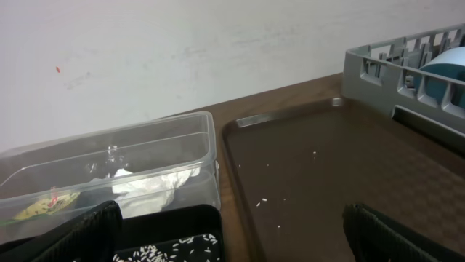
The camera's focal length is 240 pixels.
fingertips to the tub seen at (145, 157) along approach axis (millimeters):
254
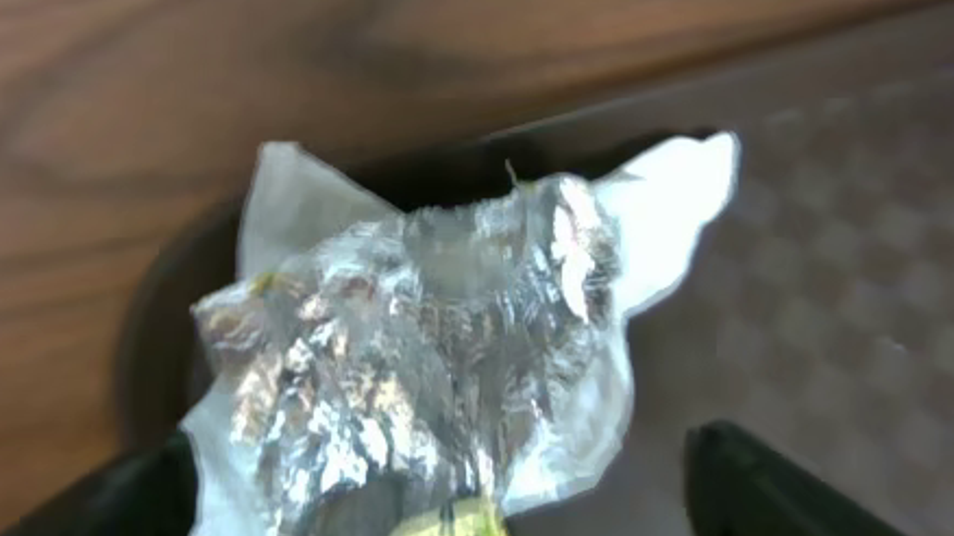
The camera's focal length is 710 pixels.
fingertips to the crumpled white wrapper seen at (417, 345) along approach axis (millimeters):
55
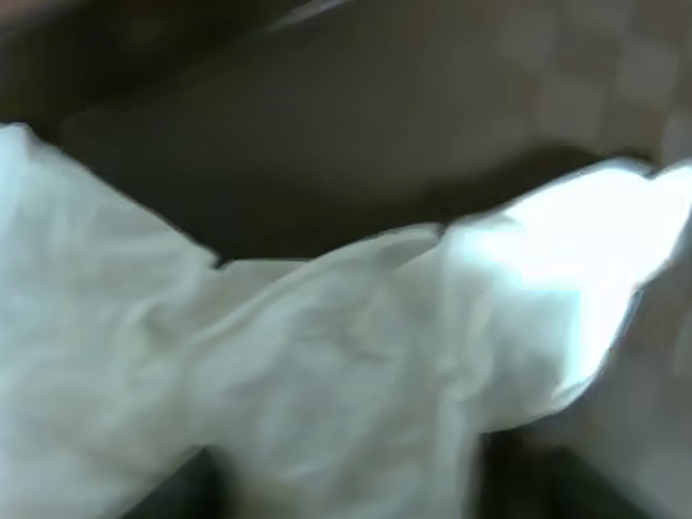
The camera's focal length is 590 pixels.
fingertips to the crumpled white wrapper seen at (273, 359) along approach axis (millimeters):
11
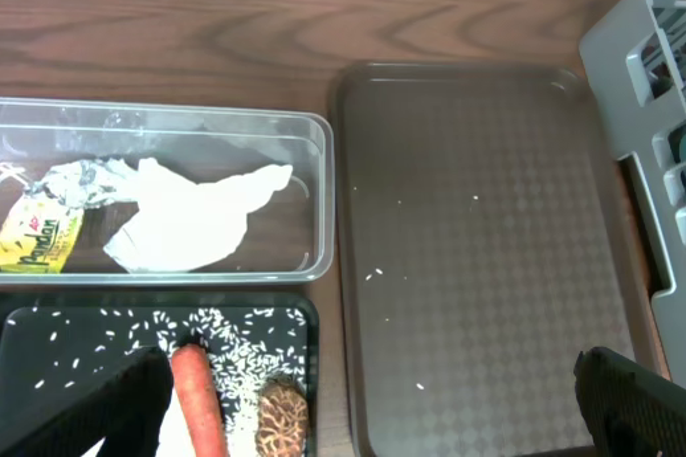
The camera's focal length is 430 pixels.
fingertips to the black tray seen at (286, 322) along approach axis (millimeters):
234
